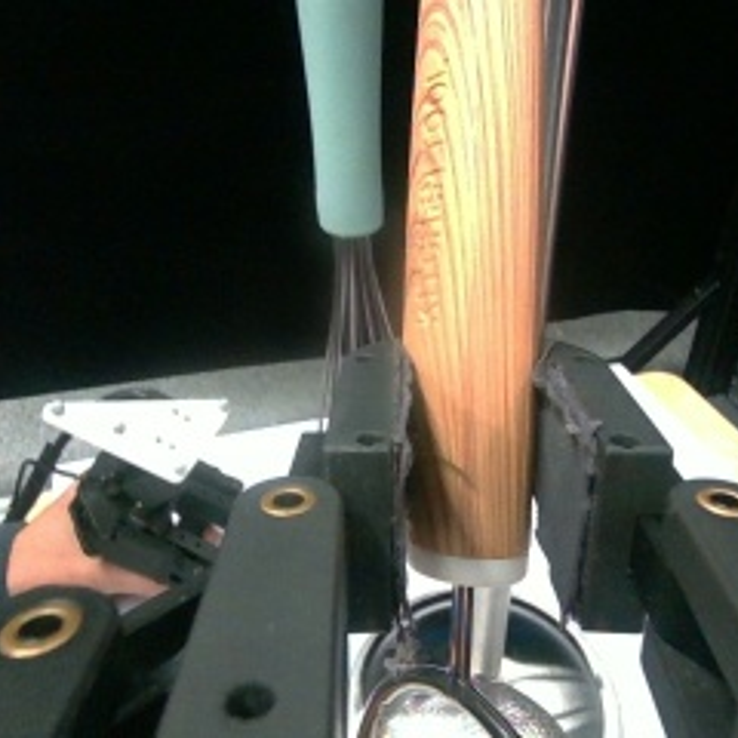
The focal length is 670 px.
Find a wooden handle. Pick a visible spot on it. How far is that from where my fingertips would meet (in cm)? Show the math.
Where the fingertips would meet: at (454, 406), depth ≈ 11.2 cm
Wooden handle: at (472, 321), depth ≈ 9.5 cm
Forward = object depth - fingertip depth = 9.5 - 11.2 = -1.7 cm
Right of the fingertips ≈ 0.1 cm
Down from the fingertips ≈ -1.3 cm
Total distance = √(forward² + right² + down²) = √((-1.7)² + 0.1² + (-1.3)²) = 2.1 cm
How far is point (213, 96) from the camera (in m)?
1.102
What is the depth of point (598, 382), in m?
0.091
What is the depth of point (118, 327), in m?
1.301
